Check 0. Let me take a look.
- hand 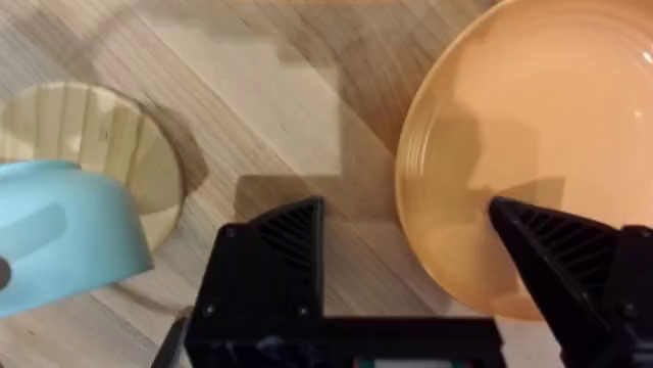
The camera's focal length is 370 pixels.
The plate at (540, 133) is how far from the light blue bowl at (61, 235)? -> about 21.8cm
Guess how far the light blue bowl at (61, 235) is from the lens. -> about 9.5cm
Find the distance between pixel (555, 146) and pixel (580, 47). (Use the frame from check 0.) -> about 5.2cm
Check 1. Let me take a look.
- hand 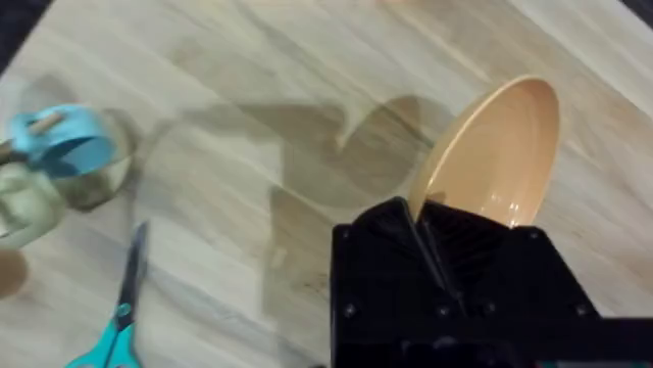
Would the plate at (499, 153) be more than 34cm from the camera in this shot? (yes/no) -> no
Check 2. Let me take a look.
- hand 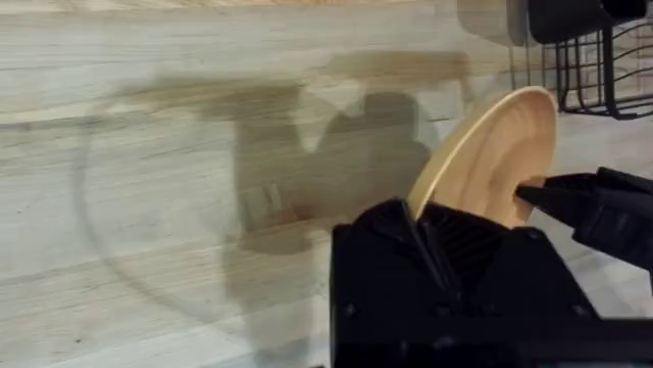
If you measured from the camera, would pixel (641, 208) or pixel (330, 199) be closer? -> pixel (641, 208)
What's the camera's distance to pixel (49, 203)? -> about 34.5cm
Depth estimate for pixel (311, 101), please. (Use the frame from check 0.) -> about 19.4cm
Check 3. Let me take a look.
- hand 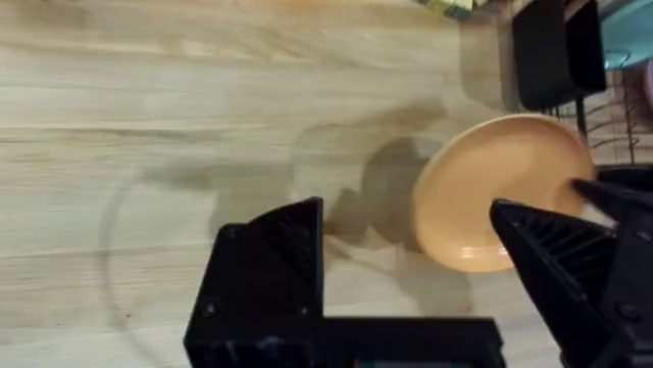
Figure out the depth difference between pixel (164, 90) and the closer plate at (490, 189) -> about 7.5cm
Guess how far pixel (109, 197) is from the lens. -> about 42.4cm
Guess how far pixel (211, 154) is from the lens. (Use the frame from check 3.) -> about 45.6cm
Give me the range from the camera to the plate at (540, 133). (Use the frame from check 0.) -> about 20.3cm
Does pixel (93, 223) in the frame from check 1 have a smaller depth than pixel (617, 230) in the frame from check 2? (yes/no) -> no
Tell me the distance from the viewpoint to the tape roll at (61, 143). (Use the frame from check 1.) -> about 28.2cm
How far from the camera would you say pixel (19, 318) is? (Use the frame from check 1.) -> about 37.5cm
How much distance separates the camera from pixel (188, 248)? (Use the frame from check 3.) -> about 44.3cm
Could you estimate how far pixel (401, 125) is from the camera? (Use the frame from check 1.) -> about 42.1cm
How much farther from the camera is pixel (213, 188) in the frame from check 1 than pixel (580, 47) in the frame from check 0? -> 20.3cm
